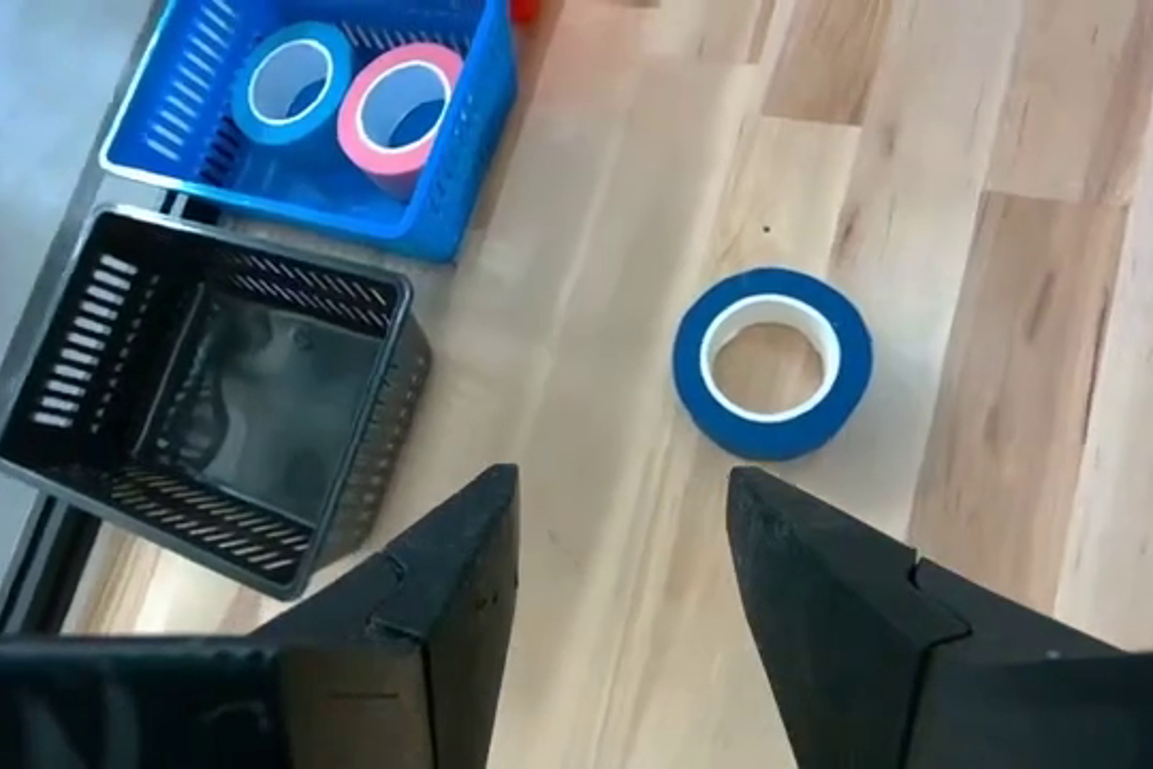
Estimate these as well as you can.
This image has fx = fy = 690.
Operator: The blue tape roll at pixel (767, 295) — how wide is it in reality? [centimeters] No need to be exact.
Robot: 6cm.
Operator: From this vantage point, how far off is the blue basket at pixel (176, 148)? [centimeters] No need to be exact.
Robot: 30cm.
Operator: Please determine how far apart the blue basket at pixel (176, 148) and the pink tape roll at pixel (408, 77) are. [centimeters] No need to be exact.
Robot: 11cm.
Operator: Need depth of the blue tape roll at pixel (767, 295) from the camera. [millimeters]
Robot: 229mm.
